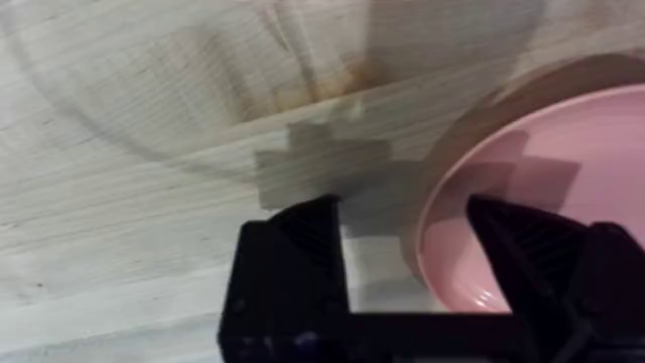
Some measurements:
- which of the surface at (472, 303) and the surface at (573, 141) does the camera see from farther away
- the surface at (472, 303)
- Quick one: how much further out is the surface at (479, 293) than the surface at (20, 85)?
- 48 millimeters
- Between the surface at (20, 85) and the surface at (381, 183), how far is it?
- 178 millimeters
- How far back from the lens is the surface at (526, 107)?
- 175 millimeters
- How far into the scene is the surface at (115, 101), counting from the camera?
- 172 millimeters
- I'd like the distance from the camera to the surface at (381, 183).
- 199 millimeters
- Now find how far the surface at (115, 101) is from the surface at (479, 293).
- 219 millimeters
